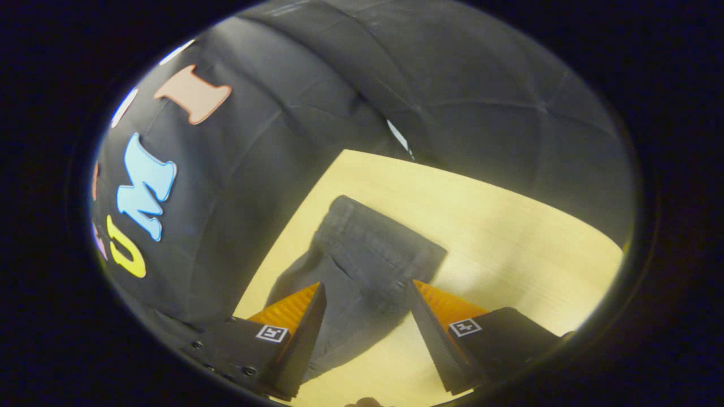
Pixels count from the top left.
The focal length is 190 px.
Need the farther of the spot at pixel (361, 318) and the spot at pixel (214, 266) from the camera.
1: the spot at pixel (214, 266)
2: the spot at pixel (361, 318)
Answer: 1
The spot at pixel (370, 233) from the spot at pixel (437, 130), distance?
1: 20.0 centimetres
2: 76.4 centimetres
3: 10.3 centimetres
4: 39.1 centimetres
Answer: 4
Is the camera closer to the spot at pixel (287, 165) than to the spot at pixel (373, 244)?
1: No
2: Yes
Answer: 1
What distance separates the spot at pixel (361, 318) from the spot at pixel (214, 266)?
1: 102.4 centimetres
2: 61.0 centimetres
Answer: 2
